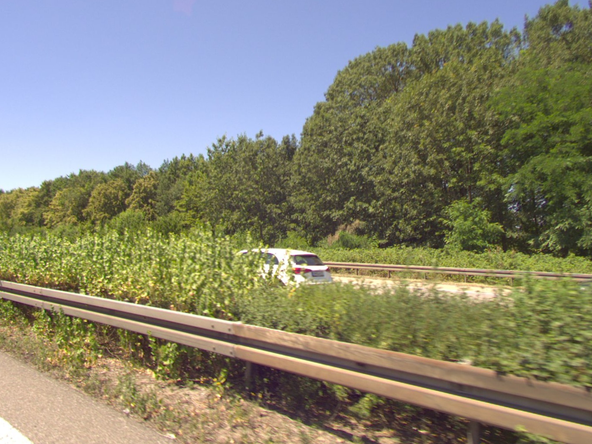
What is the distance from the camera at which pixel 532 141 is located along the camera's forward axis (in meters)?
25.7

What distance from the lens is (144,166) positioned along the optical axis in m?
77.2

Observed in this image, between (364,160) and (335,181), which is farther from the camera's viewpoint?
(335,181)

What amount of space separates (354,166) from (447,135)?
741cm

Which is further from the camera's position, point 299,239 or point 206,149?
point 206,149

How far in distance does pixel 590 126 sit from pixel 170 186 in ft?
188

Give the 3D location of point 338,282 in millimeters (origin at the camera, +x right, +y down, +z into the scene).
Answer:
(406, 569, 4236)

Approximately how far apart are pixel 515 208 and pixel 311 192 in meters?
17.7

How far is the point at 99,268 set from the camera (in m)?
5.90

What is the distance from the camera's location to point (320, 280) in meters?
4.92

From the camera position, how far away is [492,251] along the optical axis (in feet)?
89.4

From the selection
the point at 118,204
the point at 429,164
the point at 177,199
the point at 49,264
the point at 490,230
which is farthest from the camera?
the point at 118,204

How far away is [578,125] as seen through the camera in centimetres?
2587

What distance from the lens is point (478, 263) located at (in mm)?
23368

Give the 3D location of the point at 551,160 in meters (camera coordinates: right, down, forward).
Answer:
(13.35, -3.14, 23.71)

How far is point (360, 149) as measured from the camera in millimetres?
35841

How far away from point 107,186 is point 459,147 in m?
66.3

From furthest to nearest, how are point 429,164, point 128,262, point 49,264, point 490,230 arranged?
1. point 429,164
2. point 490,230
3. point 49,264
4. point 128,262

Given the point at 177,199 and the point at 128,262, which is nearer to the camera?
the point at 128,262

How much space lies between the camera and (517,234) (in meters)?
27.0

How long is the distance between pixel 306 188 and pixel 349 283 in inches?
1602

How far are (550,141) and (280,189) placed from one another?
27.7 m

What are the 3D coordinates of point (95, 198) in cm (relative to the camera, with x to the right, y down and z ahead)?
(-3463, -394, 7333)
